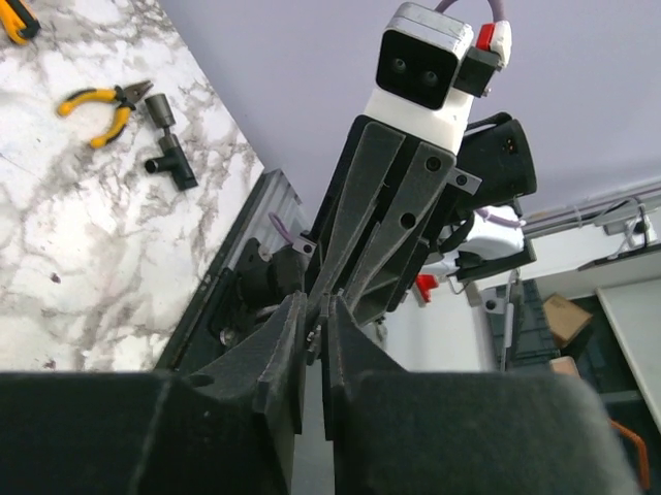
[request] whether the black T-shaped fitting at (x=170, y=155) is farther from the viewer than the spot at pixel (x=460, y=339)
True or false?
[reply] false
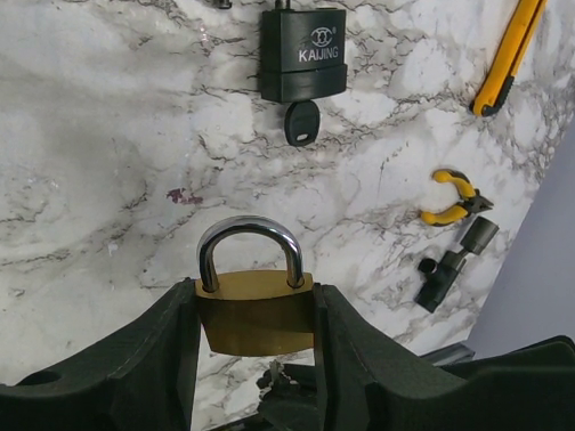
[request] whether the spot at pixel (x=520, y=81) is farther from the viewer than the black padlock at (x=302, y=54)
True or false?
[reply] true
